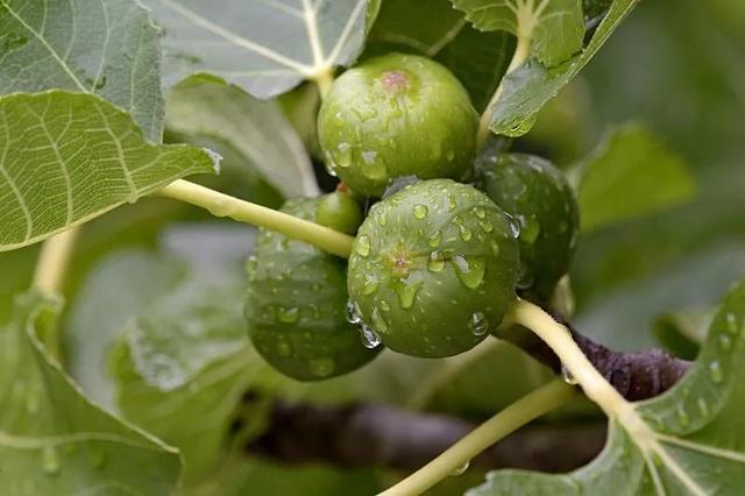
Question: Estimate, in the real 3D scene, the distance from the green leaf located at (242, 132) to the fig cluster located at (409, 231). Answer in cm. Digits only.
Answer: 13.9

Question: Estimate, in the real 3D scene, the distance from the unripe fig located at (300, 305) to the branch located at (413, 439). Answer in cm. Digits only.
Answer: 14.4

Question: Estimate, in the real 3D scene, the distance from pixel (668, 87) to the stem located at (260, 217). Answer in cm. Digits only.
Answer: 44.9

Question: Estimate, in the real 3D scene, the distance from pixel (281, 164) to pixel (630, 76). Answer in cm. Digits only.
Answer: 33.2

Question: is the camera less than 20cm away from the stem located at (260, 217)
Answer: No

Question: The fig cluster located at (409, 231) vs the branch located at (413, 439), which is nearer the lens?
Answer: fig cluster

